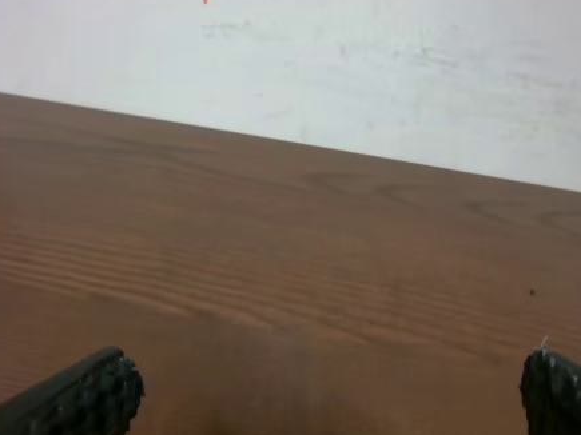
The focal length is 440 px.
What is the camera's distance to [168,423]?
25.7 centimetres

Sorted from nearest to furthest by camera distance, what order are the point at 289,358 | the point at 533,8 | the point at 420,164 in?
the point at 289,358
the point at 533,8
the point at 420,164

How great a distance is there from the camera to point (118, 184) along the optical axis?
48.2cm

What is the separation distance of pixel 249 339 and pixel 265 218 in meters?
0.162

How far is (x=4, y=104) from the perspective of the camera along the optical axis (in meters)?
0.629

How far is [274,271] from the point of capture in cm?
38.3

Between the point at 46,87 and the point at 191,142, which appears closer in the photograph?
the point at 191,142

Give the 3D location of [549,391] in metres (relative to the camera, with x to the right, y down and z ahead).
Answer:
(0.051, 0.034, 0.080)

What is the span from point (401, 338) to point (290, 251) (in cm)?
13.4

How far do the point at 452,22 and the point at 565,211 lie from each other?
28.2 centimetres

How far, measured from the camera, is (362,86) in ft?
1.868

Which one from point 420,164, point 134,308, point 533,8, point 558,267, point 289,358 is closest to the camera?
point 289,358

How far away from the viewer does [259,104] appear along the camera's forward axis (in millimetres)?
604

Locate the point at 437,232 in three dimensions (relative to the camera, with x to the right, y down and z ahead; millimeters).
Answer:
(161, 17, 461)

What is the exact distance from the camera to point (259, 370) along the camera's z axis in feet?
0.965

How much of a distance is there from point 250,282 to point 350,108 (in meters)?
0.318

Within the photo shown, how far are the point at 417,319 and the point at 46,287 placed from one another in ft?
0.951

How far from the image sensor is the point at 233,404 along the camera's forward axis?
0.888 ft

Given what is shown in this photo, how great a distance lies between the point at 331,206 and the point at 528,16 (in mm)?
332

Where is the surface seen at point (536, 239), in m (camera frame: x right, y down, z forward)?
(0.279, 0.025, 0.468)

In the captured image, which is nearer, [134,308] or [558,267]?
[134,308]

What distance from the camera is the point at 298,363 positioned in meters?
0.301

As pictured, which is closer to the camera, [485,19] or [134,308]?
[134,308]
